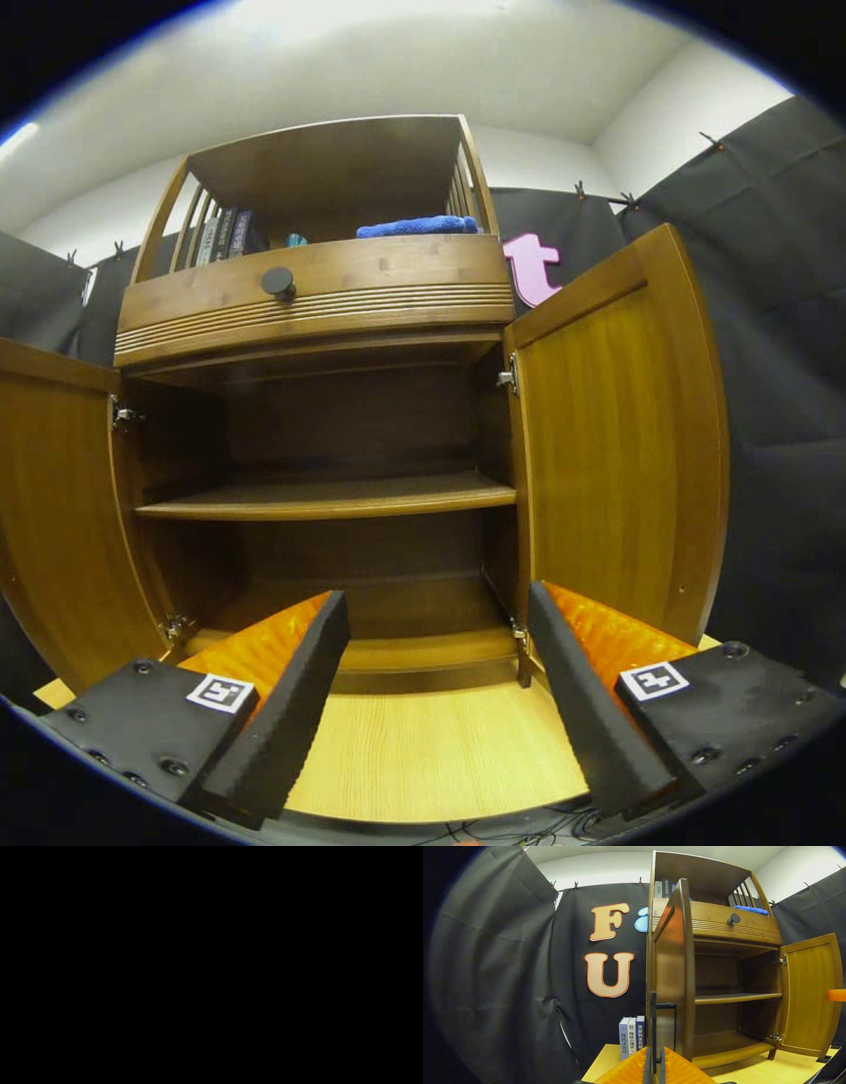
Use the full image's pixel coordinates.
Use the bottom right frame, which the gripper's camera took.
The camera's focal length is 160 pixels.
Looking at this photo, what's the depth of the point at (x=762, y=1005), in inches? Roughly 21.8 in from the viewpoint.
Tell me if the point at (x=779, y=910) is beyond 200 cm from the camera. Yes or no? no
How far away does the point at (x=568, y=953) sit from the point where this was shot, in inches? It's about 40.8 in away.
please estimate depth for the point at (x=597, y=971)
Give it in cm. Around 101.0 cm.
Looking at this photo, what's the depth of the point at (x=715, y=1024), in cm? It's 77.2 cm away.
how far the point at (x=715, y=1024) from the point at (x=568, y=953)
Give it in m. About 1.107 m apart.
